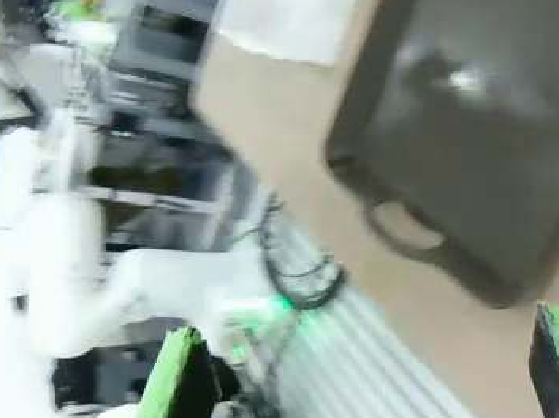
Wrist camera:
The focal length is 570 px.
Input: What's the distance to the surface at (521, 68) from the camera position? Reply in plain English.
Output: Its depth is about 0.413 meters.
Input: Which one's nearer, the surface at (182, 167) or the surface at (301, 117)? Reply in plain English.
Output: The nearer one is the surface at (301, 117).
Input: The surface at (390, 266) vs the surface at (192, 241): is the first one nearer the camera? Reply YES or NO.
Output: YES
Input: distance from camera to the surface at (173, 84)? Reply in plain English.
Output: Looks like 2.912 meters.
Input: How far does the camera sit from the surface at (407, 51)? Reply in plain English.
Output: 0.532 meters, roughly.
